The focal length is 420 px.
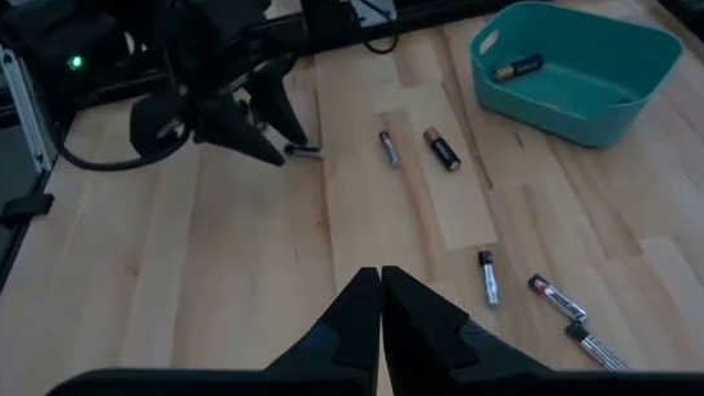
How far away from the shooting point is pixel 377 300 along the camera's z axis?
83mm

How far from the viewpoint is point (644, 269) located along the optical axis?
30.5cm

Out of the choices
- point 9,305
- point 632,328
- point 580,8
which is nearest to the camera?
point 632,328

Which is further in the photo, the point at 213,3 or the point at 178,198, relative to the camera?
the point at 178,198

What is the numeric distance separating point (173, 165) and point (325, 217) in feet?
0.641

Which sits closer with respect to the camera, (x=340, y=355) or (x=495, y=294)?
(x=340, y=355)

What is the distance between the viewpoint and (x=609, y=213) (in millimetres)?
335

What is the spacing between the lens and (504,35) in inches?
16.80

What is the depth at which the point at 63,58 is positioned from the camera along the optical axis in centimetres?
30.2

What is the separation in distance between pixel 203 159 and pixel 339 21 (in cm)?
23.3

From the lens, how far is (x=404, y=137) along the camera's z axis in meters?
0.420

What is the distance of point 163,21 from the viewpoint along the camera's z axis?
31.0 centimetres

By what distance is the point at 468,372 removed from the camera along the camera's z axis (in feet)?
0.184

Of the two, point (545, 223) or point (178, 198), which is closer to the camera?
point (545, 223)

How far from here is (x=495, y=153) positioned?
0.390 meters

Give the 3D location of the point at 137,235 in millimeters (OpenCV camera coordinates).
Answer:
(-213, 37, 403)

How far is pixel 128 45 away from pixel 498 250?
0.346 m

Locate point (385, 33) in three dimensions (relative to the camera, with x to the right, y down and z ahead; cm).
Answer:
(4.0, -20.1, 51.9)

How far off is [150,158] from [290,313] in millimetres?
165

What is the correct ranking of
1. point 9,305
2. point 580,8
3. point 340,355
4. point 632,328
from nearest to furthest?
point 340,355 → point 632,328 → point 9,305 → point 580,8

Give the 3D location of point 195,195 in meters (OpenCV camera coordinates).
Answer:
(-0.161, -0.002, 0.422)

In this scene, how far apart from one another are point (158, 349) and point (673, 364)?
0.366m

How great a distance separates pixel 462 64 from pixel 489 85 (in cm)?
9.1
